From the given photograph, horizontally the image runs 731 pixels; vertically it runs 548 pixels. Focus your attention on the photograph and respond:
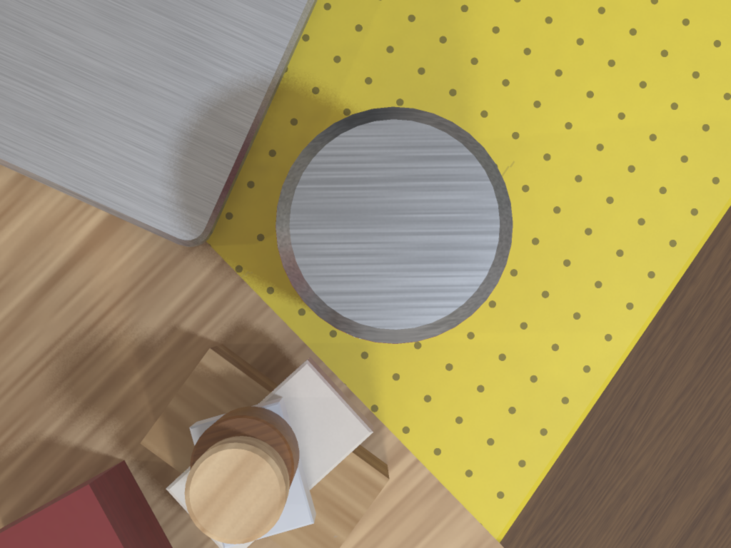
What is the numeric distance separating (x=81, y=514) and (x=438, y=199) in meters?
0.152

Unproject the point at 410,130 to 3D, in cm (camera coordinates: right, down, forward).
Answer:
(1.3, -4.0, 42.2)

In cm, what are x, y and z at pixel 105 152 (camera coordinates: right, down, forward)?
(-9.0, -4.2, 53.2)

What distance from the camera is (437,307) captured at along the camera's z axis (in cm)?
42.1

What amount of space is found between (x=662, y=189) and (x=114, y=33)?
0.658 ft

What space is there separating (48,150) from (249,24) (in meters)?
0.082

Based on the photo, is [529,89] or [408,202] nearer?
[408,202]

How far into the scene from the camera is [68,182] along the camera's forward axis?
1.744 ft

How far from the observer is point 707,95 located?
544 mm

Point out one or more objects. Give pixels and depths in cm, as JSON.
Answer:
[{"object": "cylinder", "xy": [237, 490], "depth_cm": 39.3}]

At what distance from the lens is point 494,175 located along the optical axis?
0.424 m

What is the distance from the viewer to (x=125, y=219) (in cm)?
53.3

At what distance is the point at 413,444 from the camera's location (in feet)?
1.780

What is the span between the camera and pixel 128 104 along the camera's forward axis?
0.532 m

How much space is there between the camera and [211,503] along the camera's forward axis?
393 mm

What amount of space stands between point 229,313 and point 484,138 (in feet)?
0.360

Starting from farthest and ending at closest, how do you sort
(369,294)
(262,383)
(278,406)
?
1. (262,383)
2. (278,406)
3. (369,294)

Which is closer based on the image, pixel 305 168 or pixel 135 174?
pixel 305 168
